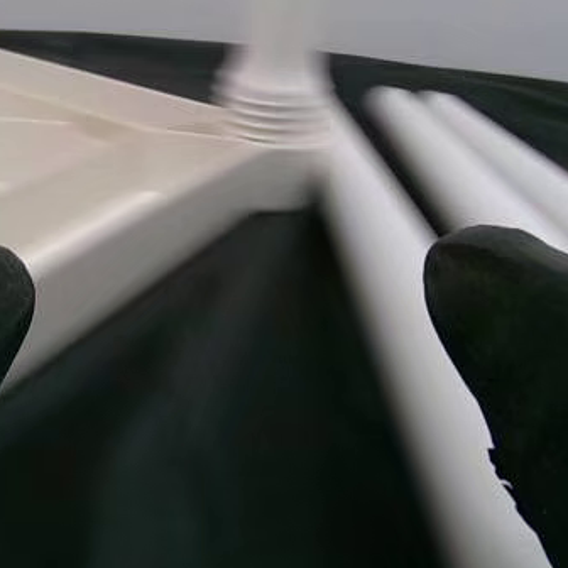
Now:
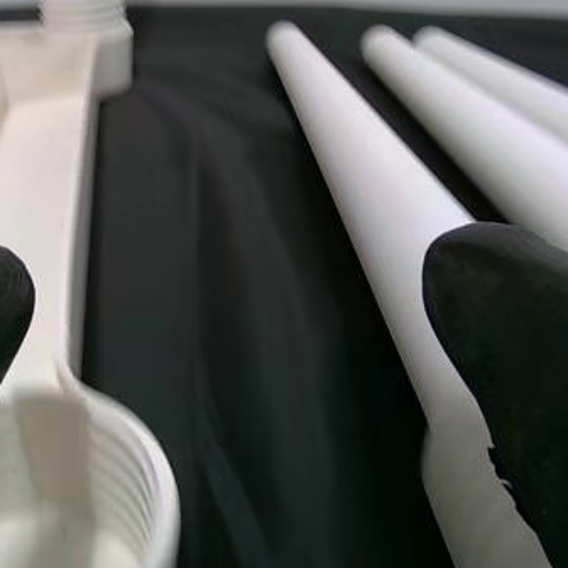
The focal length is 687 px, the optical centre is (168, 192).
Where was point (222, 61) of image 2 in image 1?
hidden
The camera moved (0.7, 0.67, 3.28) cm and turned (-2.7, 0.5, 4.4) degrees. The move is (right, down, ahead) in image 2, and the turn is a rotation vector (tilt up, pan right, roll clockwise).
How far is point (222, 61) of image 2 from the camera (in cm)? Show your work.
Match in image 1: hidden, so can't triangulate
Estimated depth ~ 47.4 cm
